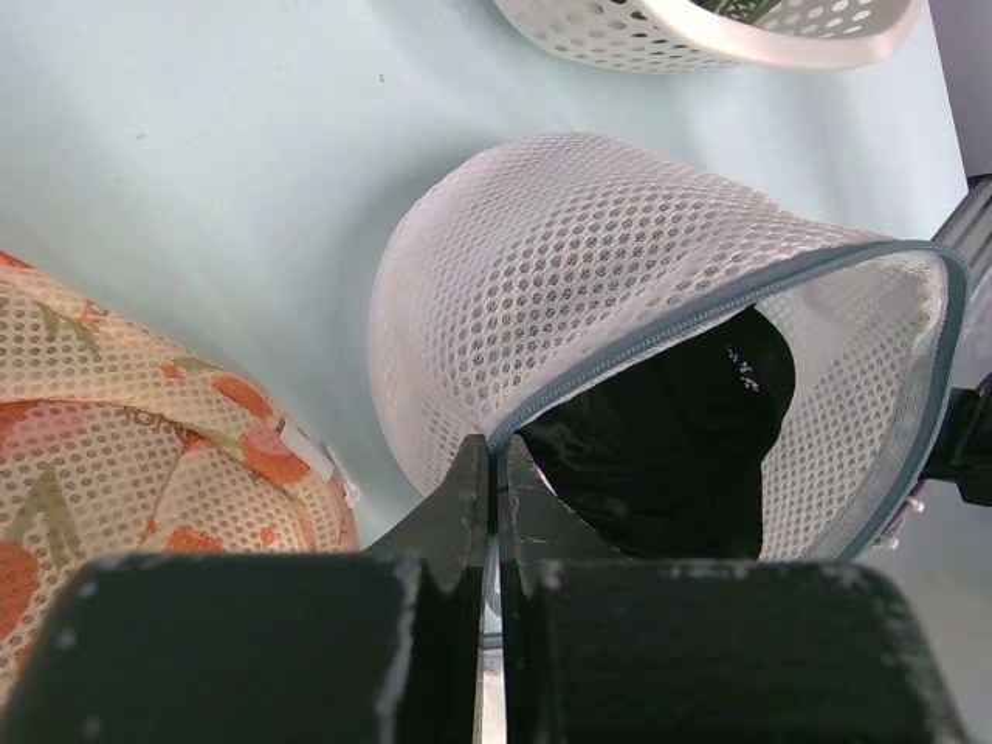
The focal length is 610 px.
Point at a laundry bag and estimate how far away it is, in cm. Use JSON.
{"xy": [563, 264], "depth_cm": 14.5}
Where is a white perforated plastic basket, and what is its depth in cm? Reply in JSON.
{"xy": [808, 47], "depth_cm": 23.7}
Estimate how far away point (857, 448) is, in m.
0.201
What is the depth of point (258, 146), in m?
0.210
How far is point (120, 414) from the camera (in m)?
0.167
